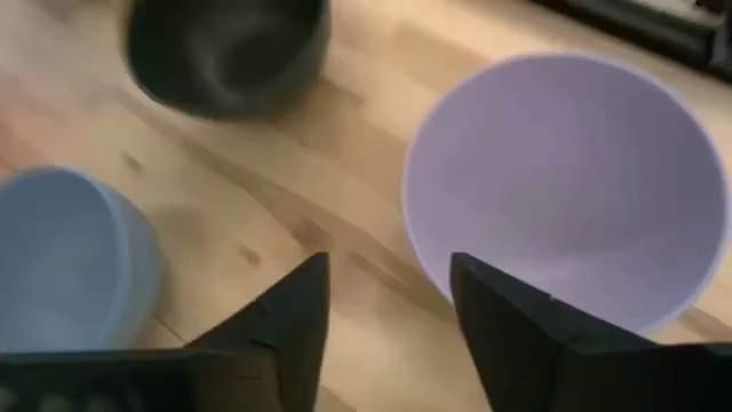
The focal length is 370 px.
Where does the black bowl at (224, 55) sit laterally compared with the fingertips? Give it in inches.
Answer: Best guess: 4.9 inches to the left.
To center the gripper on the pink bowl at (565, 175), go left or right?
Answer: Right, judging by the image.
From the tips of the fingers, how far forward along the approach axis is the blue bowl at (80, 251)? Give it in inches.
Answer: Close to 6.0 inches.
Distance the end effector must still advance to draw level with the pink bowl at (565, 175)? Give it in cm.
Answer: 13.0 centimetres.
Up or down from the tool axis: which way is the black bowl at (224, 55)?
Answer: The gripper should go up.
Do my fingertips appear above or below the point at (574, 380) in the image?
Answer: The fingertips appear above the point at (574, 380) in the image.
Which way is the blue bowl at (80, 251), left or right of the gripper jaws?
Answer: Should be left.
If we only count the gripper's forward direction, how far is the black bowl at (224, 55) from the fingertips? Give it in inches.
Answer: Approx. 8.9 inches.
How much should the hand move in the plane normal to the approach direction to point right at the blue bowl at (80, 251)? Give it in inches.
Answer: You'd move 8.9 inches to the left and 3.0 inches down.
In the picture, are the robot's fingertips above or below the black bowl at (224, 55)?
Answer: In the picture, the robot's fingertips are below the black bowl at (224, 55).
